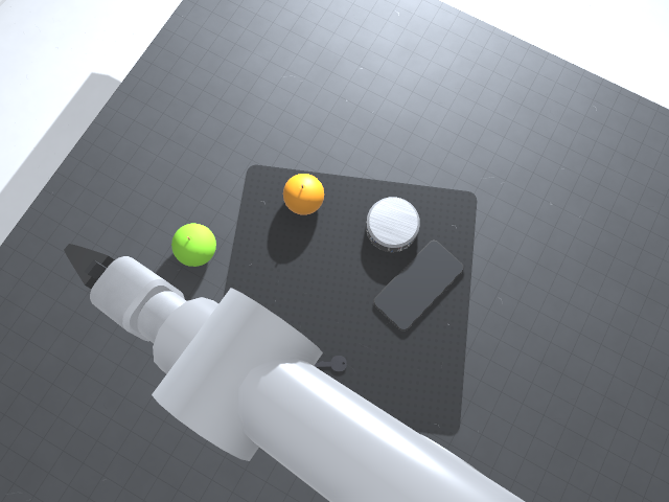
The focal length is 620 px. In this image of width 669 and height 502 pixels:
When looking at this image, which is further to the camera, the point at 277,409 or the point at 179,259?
the point at 179,259

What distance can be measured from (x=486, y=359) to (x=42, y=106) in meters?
1.596

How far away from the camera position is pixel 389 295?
3.196 ft

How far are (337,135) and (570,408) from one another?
577 millimetres

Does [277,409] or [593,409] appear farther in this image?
[593,409]

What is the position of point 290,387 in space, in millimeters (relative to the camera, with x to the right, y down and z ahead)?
(-34, 106, 482)

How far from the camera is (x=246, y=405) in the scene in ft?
1.607

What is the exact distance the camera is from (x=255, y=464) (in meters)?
0.916

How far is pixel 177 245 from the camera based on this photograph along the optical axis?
94.9 centimetres

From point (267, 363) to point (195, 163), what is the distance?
621 millimetres

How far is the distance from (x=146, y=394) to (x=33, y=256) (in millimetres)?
293

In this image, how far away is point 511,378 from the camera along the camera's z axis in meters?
0.947

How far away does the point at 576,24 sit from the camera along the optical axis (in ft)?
6.498

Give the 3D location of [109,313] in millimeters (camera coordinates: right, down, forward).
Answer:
(-213, 59, 591)

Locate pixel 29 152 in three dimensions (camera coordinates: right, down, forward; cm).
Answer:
(-90.6, -29.4, 186.9)

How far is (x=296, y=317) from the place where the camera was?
974 millimetres

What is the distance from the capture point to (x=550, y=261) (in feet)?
3.270

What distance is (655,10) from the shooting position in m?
1.993

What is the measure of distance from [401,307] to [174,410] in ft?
1.745

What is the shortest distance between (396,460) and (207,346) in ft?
0.592

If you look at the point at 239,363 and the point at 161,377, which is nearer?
the point at 239,363
